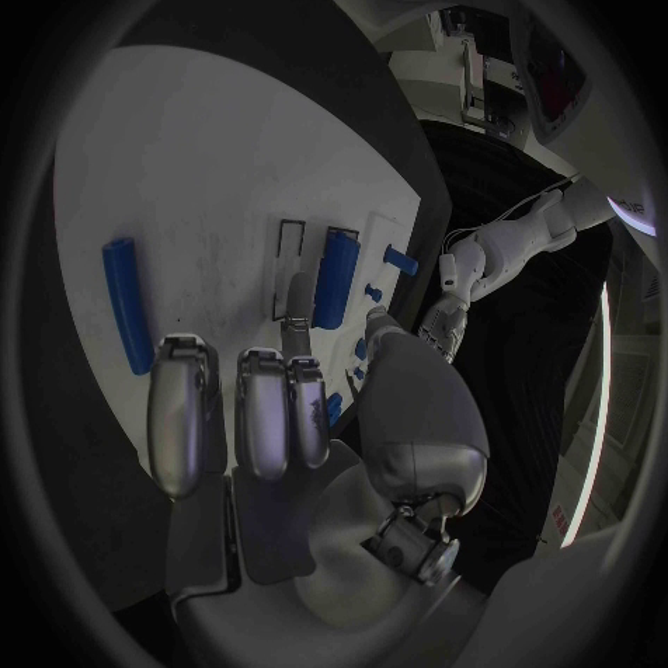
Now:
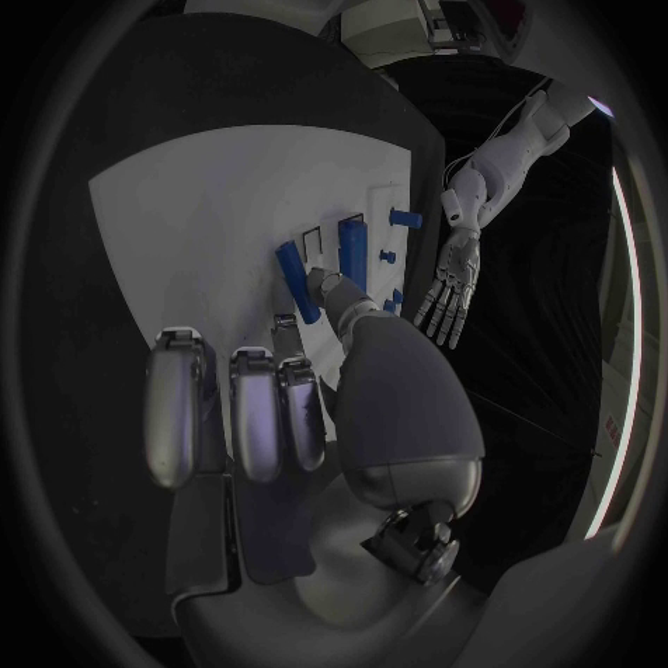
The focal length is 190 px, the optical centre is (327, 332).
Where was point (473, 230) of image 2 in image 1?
[463, 301]
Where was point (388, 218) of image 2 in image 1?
[383, 252]
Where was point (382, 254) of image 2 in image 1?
[368, 288]
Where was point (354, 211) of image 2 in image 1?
[350, 226]
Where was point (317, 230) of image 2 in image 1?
[301, 226]
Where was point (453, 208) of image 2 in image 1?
[450, 273]
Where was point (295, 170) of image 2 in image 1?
[296, 147]
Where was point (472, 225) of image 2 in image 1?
[463, 296]
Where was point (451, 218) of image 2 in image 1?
[445, 282]
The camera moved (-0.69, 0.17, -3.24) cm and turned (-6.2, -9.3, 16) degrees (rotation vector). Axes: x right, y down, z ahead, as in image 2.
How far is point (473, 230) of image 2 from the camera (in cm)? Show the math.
Same point in image 1: (463, 301)
Lens distortion: too large to triangulate
Depth by eye ≈ 29.4 cm
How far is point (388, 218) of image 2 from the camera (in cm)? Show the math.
Same point in image 1: (383, 252)
Lens distortion: too large to triangulate
Depth by eye ≈ 24.0 cm
